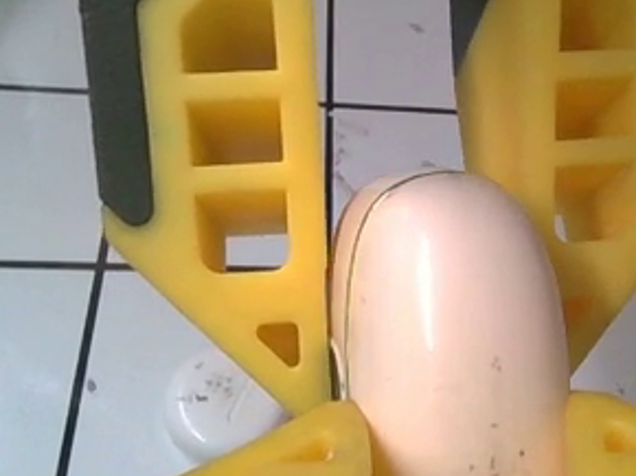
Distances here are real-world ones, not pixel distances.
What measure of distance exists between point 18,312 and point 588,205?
32.3cm

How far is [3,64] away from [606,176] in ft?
1.350

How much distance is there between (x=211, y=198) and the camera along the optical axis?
104mm

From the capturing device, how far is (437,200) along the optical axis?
9.1cm

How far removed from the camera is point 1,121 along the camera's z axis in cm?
44.1

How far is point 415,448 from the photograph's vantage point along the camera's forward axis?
85mm

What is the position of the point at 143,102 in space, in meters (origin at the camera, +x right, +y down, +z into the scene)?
(-0.019, -0.015, 0.100)

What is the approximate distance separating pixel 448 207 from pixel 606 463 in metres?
0.030

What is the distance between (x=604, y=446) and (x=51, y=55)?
0.434 m

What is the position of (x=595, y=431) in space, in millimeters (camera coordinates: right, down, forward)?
(26, 18, 81)

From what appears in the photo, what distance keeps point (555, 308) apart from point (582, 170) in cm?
2.3

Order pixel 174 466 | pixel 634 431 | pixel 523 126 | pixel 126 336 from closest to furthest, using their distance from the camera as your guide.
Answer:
pixel 634 431 → pixel 523 126 → pixel 174 466 → pixel 126 336

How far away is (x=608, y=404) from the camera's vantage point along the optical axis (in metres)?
0.086

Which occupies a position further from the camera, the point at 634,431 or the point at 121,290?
the point at 121,290

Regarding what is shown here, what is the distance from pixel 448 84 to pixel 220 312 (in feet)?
1.267

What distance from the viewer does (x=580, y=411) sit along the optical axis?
0.278ft

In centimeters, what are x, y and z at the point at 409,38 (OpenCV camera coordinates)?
(5.2, -11.5, 48.9)

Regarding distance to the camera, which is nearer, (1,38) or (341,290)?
(341,290)

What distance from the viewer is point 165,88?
0.327ft

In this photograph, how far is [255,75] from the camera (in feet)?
0.332

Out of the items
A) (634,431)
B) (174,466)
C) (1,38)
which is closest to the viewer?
(634,431)

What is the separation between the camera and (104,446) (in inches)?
14.30
